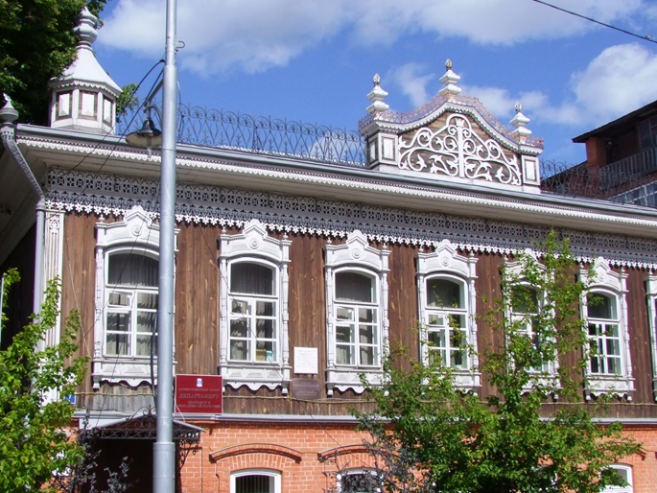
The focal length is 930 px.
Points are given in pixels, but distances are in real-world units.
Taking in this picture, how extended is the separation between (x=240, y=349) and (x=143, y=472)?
2.72 metres

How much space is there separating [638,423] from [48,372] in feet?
45.7

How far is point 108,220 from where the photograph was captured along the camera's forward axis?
16.0 m

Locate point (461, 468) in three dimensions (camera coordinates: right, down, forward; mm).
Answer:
(1854, 3090, 12963)

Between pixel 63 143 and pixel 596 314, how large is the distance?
39.6ft

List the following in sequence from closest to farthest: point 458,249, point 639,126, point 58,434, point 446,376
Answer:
point 58,434
point 446,376
point 458,249
point 639,126

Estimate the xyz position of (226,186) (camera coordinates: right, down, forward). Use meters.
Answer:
(-1.85, -1.09, 17.01)

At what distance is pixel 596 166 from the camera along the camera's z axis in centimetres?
4162

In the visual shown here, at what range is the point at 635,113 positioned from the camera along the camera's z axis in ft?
131

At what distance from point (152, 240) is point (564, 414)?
7488 mm

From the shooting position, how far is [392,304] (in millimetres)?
18157

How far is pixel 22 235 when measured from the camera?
17.3 m

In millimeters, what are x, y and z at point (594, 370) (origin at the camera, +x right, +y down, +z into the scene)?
(5735, 2685, 20228)

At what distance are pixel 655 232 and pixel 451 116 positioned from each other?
550 cm

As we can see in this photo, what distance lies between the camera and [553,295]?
13484 millimetres

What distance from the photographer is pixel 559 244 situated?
2043cm

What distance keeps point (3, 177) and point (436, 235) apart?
331 inches

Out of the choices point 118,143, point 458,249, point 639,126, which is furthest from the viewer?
point 639,126

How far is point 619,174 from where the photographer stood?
38.2 metres

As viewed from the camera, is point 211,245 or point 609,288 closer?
point 211,245

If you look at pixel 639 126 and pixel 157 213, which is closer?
pixel 157 213

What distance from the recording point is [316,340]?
679 inches
